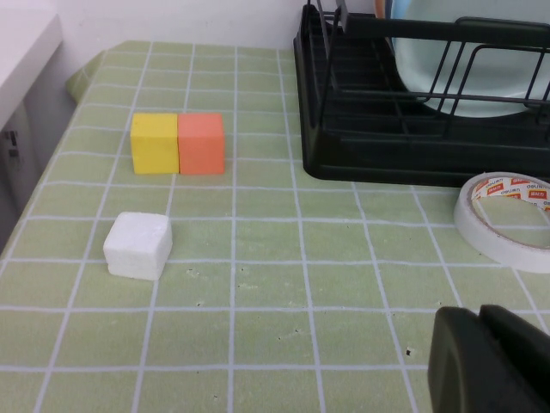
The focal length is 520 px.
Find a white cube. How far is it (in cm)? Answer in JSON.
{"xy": [137, 245], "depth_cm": 33.1}
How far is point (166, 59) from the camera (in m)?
0.619
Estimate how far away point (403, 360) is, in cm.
30.7
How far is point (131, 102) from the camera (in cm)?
53.3
